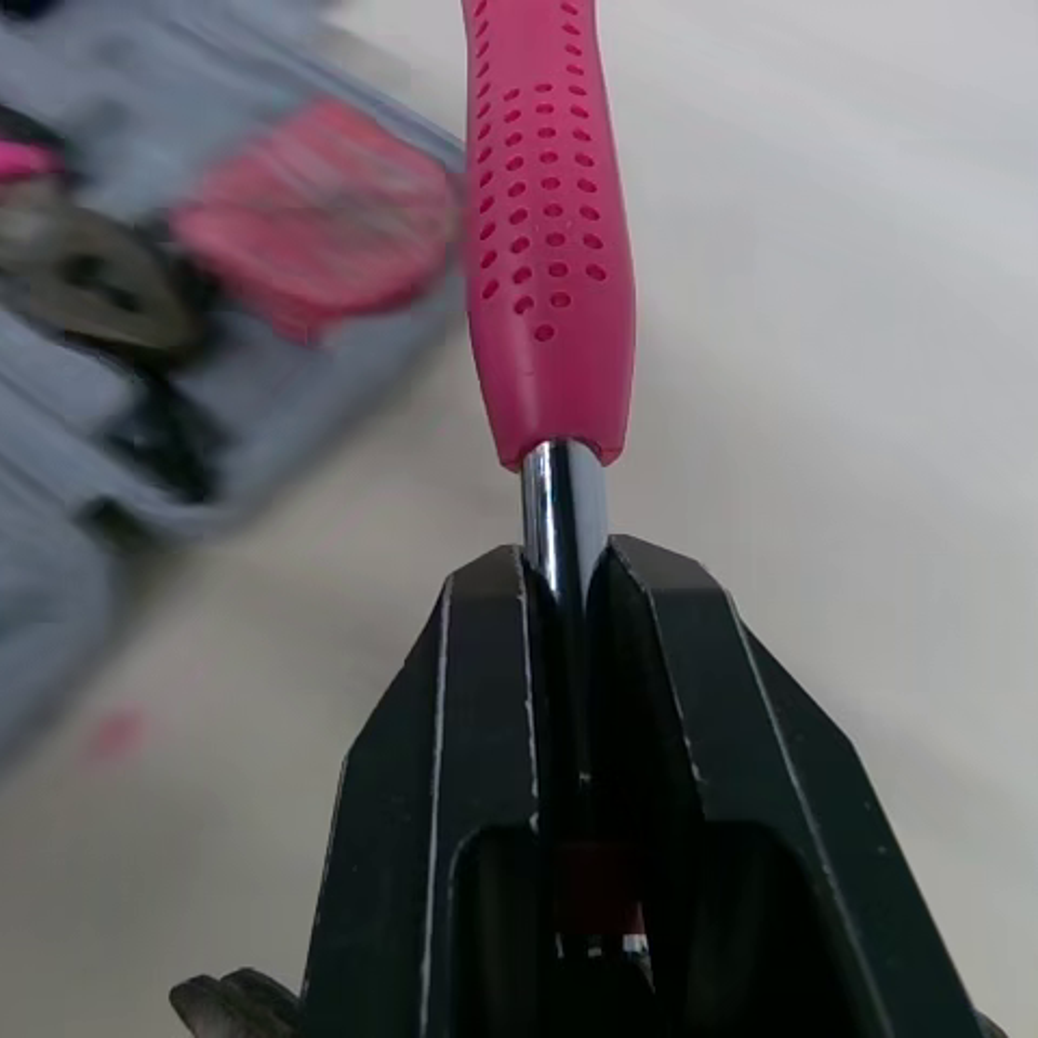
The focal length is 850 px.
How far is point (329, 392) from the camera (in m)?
0.17
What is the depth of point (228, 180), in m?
0.19
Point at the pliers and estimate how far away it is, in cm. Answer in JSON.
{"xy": [55, 260], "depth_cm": 16.8}
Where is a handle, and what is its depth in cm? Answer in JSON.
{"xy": [550, 271], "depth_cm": 10.4}
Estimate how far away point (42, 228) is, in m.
0.17
